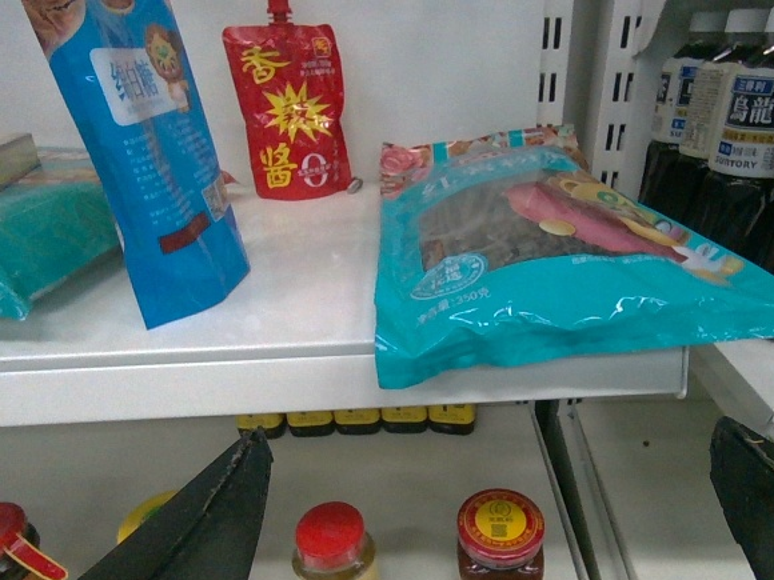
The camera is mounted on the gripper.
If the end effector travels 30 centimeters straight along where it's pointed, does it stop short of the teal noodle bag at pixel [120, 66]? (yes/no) no
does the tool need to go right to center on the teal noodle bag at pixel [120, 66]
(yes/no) no
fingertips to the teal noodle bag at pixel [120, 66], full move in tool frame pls left: 16.0 centimeters / up: 5.1 centimeters / forward: 21.4 centimeters
